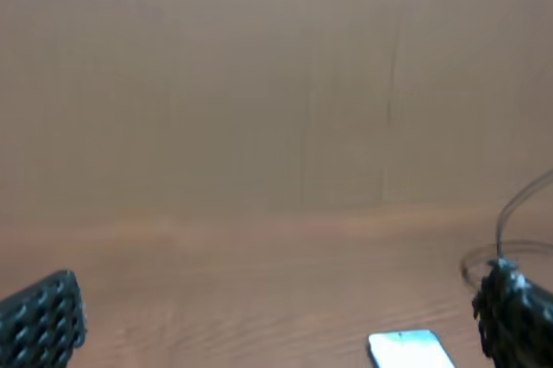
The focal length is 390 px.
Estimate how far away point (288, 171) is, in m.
0.665
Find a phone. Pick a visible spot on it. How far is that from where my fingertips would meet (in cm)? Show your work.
Where the fingertips would meet: at (264, 291), depth ~ 9.5 cm
Phone: at (406, 349), depth ~ 39.3 cm
Ahead = object depth - fingertip depth = 39.3 - 9.5 = 29.8 cm
Right of the fingertips ~ 14.2 cm
Down from the fingertips ~ 16.6 cm
Straight-line distance = sqrt(ahead**2 + right**2 + down**2) = sqrt(29.8**2 + 14.2**2 + 16.6**2) = 36.9 cm
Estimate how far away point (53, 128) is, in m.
0.586
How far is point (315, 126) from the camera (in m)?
0.648
